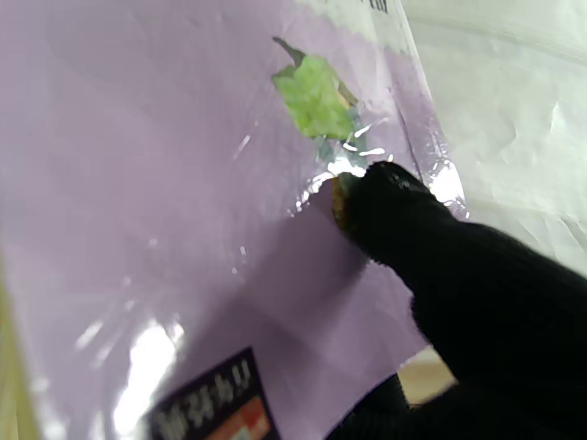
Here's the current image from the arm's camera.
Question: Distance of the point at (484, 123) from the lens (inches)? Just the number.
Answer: 23.1

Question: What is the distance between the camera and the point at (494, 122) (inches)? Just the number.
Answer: 23.3

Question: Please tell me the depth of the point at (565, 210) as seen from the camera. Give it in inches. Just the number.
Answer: 25.0

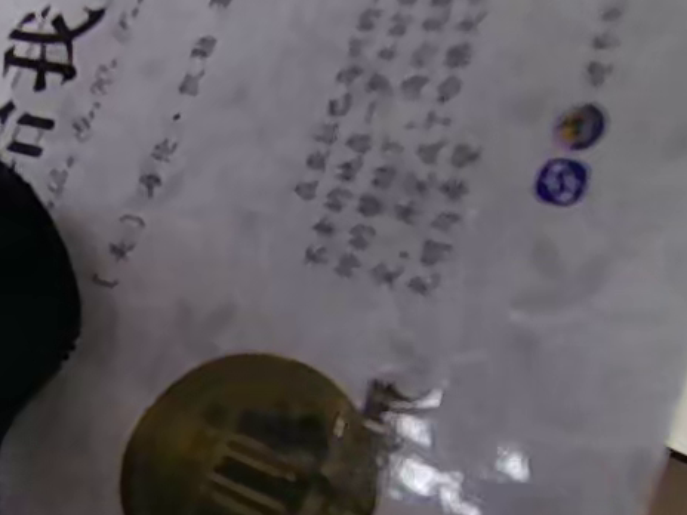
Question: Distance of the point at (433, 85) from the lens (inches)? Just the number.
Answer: 4.0

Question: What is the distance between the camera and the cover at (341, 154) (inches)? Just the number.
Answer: 4.0

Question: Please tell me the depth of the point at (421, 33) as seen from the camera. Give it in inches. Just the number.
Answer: 4.1

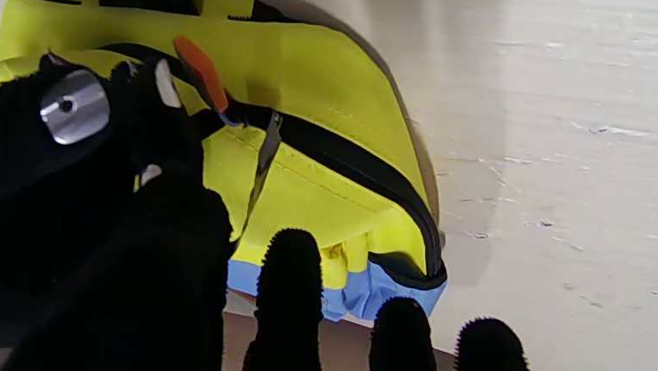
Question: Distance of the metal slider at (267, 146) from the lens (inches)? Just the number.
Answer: 7.6

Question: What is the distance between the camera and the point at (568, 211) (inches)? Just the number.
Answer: 10.8

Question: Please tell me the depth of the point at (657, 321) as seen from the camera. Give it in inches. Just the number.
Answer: 13.5

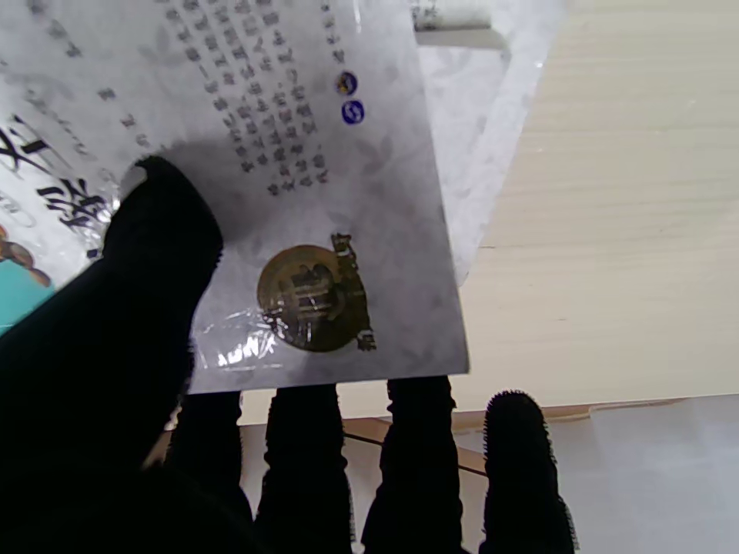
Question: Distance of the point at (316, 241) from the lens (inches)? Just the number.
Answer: 4.5

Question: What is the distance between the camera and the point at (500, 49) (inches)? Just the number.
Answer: 3.9

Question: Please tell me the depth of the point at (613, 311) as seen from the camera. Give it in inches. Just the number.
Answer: 8.9

